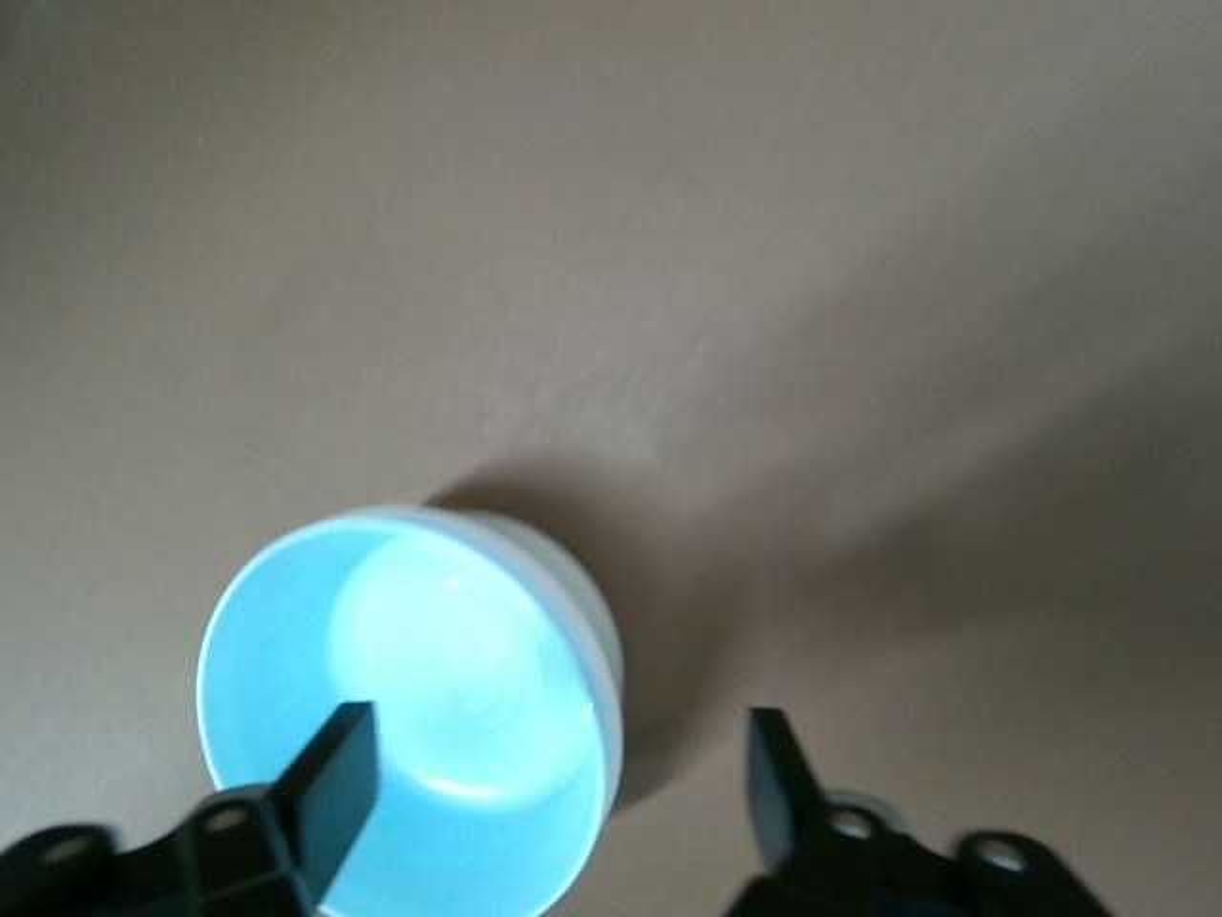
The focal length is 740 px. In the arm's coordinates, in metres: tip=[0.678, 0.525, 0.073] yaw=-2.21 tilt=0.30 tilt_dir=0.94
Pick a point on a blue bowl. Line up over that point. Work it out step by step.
Blue bowl: at (411, 707)
Going straight down, the gripper lands at: (598, 688)
Offset right in the image ≈ -0.072 m
Offset up in the image ≈ -0.027 m
Image right, in the arm's axes = (cos(yaw), sin(yaw)) = (cos(-2.21), sin(-2.21)) = (-0.597, -0.803)
Image up, in the arm's axes = (-sin(yaw), cos(yaw)) = (0.803, -0.597)
Move = offset right · image right + offset up · image up = -0.072 · (-0.597, -0.803) + (-0.027) · (0.803, -0.597) = (0.021, 0.074) m
Target = tip + move = (0.678, 0.525) + (0.021, 0.074) = (0.699, 0.599) m
Distance to move = √(0.021² + 0.074²) = 0.077 m
Lined up to begin with (within 0.02 m)? 0.077 ≥ 0.02, so no
